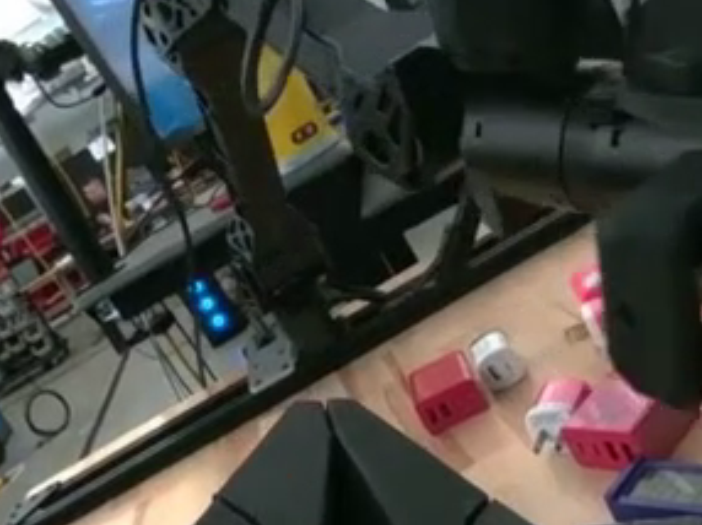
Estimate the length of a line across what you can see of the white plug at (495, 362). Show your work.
Real span: about 4.0 cm
Edge pixels: (478, 338), (512, 386)
Apparent span = sqrt((512 - 478)^2 + (386 - 338)^2) = 59 px
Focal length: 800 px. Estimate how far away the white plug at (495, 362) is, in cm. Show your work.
Distance = focal length * real span / apparent span = 800 * 4.0 / 59 = 54.2 cm
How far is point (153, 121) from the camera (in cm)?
96.7
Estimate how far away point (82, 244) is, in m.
1.183
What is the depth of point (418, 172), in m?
0.348
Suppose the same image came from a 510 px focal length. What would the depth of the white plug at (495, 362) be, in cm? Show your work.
Distance = focal length * real span / apparent span = 510 * 4.0 / 59 = 34.6 cm
